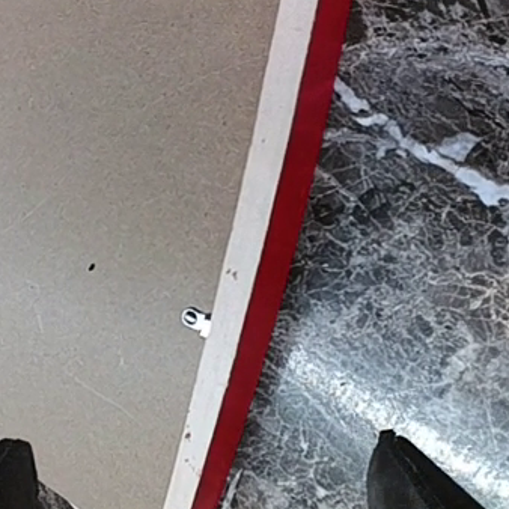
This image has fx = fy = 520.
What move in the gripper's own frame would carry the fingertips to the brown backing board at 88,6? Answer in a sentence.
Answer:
For the tool tip to get to the brown backing board at 88,6, move it 4.9 cm left, 7.6 cm up and 16.1 cm forward.
